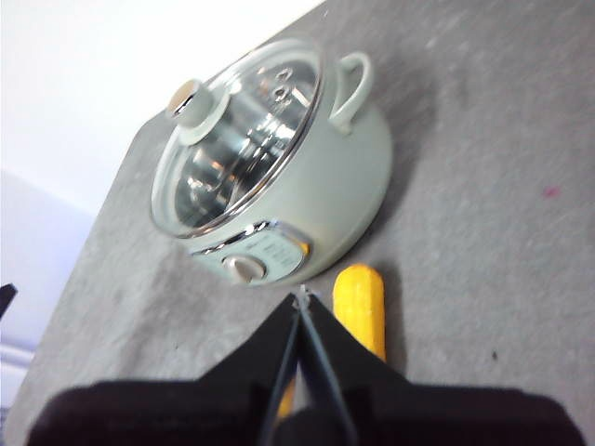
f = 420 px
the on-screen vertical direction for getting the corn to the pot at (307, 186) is up
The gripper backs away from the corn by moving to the left.
